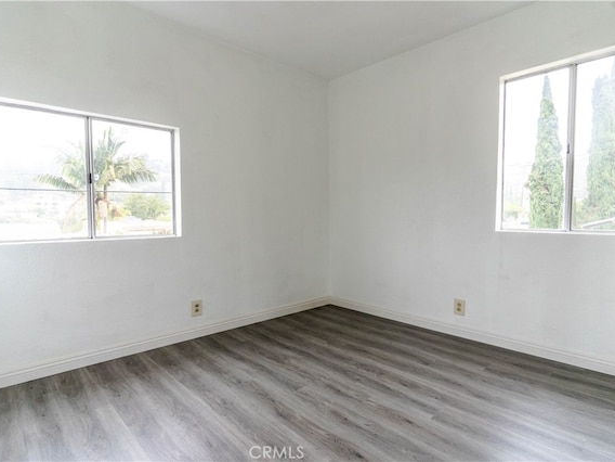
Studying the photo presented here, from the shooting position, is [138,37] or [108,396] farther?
[138,37]

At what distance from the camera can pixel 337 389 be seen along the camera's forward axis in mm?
2069

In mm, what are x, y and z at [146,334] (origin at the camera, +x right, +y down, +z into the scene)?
(-1329, 858, 2786)

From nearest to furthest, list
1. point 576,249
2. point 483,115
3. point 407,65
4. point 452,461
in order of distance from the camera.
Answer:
point 452,461, point 576,249, point 483,115, point 407,65

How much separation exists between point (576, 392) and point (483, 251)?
1.17m

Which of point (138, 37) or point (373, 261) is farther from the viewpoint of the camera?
point (373, 261)

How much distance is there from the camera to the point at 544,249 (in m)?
2.44

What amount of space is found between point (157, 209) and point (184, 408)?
167cm

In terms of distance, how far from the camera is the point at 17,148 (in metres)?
2.30

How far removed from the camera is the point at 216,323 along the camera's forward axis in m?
3.16

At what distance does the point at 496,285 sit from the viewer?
8.91 feet

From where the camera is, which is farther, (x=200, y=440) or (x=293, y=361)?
(x=293, y=361)

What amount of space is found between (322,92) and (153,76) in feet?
6.41

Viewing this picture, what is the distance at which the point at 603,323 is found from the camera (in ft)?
7.20

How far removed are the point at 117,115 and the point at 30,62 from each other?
547 millimetres

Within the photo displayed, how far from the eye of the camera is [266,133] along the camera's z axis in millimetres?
3487

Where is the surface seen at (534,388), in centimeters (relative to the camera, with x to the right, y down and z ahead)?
(144, 100, 202)

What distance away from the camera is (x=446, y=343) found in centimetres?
278

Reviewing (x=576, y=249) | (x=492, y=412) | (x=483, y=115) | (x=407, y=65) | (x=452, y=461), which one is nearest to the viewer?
(x=452, y=461)

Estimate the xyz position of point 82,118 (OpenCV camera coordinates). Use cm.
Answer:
(-167, -84, 253)

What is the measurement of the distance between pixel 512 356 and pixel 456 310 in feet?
1.90

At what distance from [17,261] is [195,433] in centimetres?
166

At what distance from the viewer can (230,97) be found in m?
3.20
